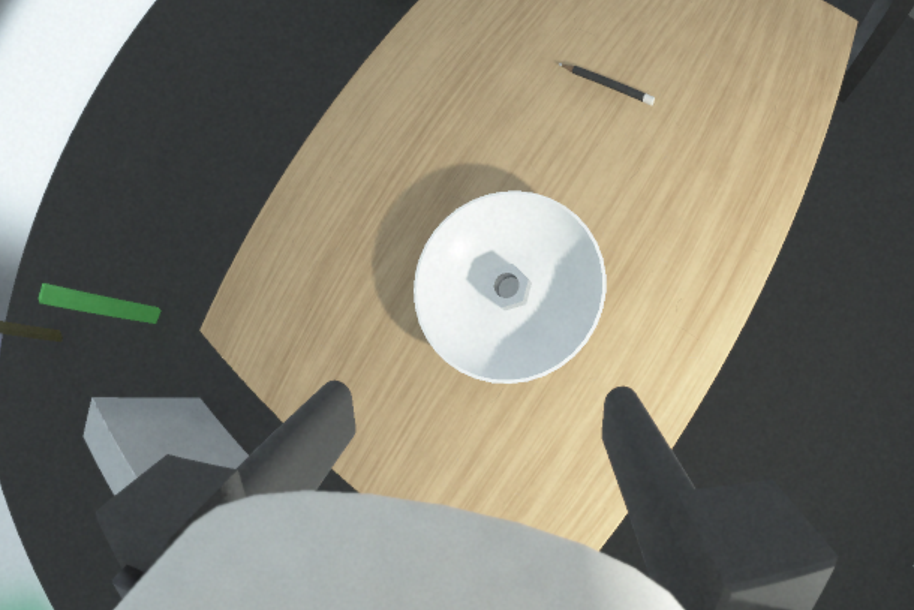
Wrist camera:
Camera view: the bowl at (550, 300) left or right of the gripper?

From what I can see, right.

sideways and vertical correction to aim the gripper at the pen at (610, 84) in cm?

11.9 cm to the right and 22.0 cm up.

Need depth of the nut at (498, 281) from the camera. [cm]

It's about 43.1 cm away.

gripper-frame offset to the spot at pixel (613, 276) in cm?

You'd move 10.8 cm to the right, 0.8 cm up and 29.3 cm forward.

